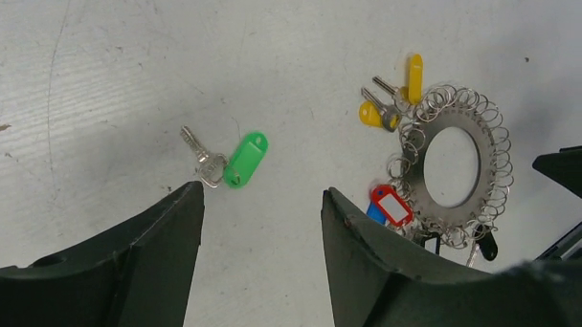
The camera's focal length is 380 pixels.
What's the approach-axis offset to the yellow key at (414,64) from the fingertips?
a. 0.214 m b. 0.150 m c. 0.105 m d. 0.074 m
a
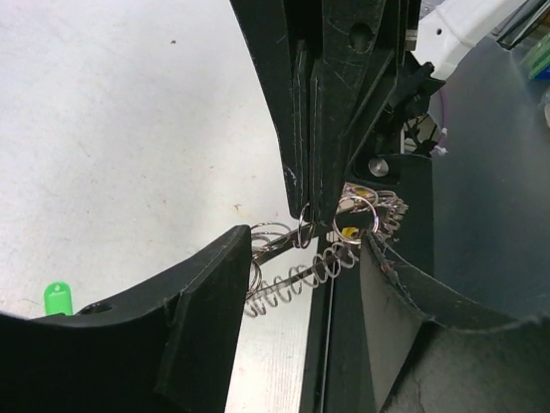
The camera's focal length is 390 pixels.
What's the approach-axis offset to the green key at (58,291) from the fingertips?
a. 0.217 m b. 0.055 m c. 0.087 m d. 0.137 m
c
